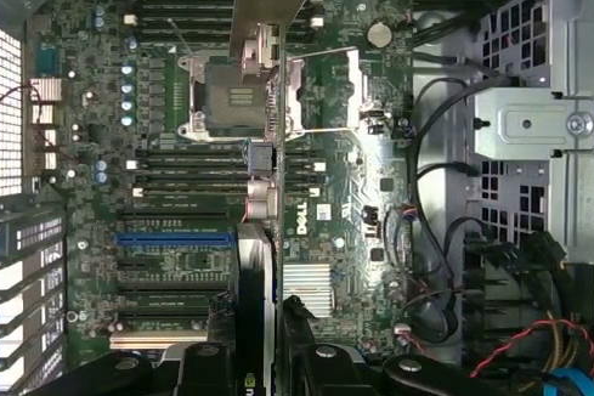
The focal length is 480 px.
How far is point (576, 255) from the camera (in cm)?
32.1
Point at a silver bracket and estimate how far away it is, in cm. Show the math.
Position in the image: (526, 124)
Edge pixels: (538, 89), (538, 159)
Size in the image = 159 - 89 = 70 px
Physical size ≈ 4.8 cm
Distance = focal length * physical size / size in the image = 480 * 4.8 / 70 = 32.9 cm
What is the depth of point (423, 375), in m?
0.097
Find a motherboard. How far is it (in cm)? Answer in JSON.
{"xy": [152, 122], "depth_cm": 38.8}
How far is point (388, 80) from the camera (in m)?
0.395
